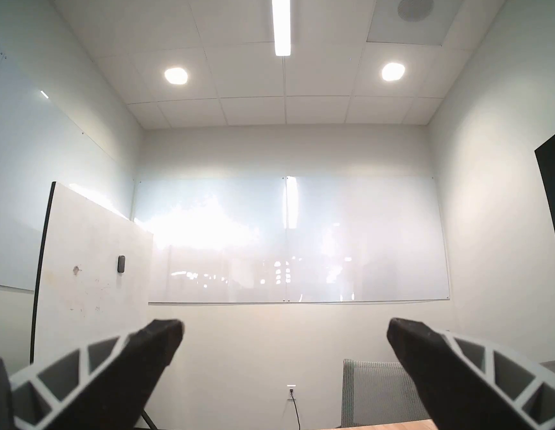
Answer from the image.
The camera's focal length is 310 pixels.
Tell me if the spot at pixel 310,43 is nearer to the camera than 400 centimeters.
yes
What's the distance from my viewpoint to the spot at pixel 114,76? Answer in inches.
~103.7 inches
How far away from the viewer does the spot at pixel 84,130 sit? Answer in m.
~2.364 meters
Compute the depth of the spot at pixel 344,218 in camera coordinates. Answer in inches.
~116.7 inches
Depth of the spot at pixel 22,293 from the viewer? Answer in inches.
~65.7 inches
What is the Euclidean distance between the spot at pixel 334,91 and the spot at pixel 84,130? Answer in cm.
~213.1 centimeters
